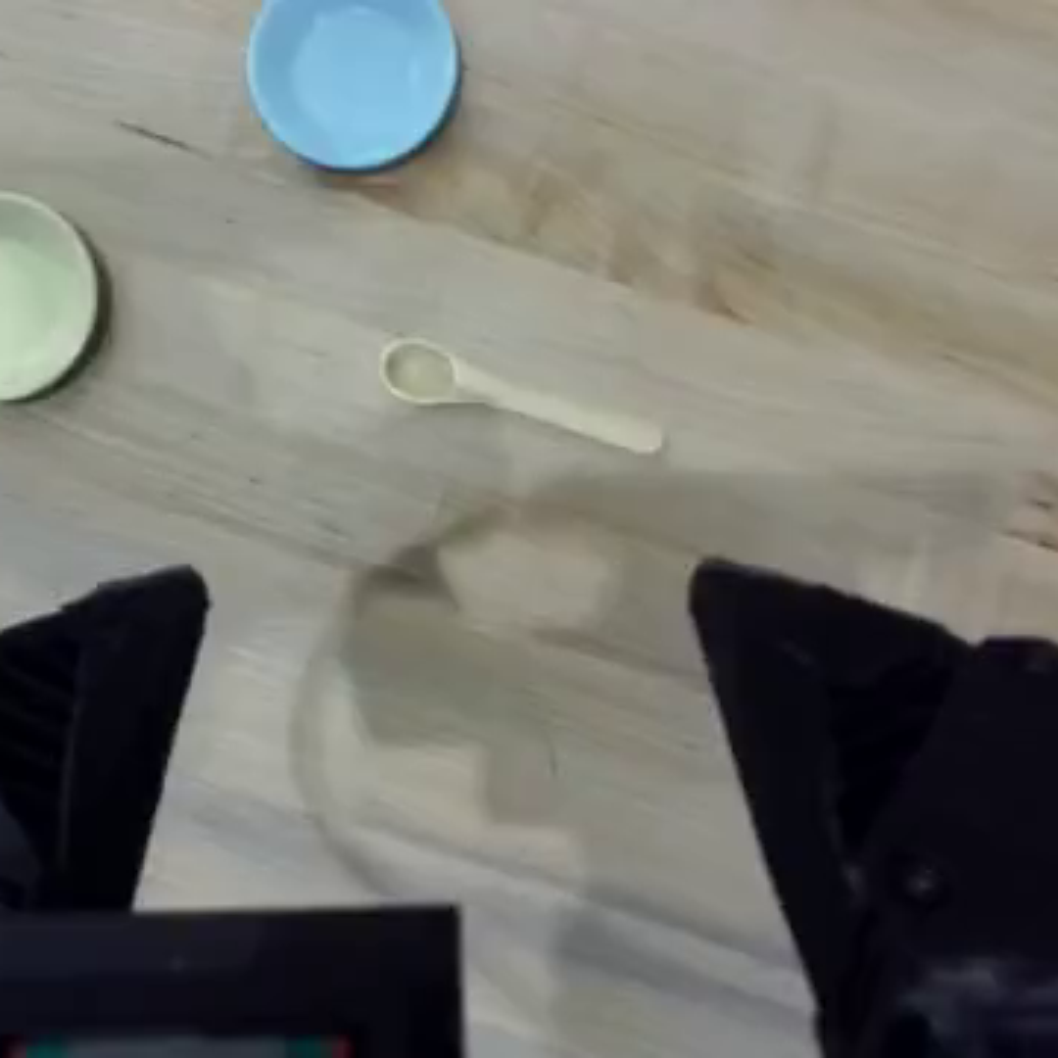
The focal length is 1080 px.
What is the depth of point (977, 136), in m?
0.40
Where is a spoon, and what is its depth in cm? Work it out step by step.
Location: (512, 398)
Edge pixels: (381, 362), (663, 433)
Size in pixels = √((663 − 381)² + (433 − 362)²) = 291 px
Actual size ≈ 11.0 cm
Depth = focal length × actual size / size in pixels = 1080 × 11.0 / 291 = 40.8 cm
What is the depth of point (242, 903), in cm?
41.2
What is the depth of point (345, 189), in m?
0.41
